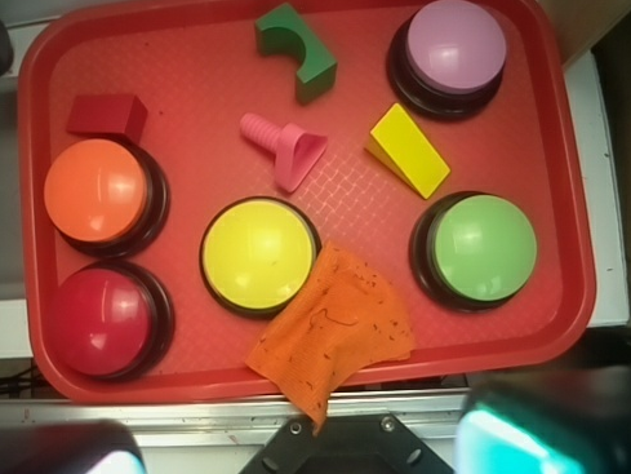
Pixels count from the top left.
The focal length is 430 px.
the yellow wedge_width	3 centimetres
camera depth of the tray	30 centimetres
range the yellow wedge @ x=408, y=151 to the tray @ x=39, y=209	27 centimetres
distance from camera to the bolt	27 centimetres
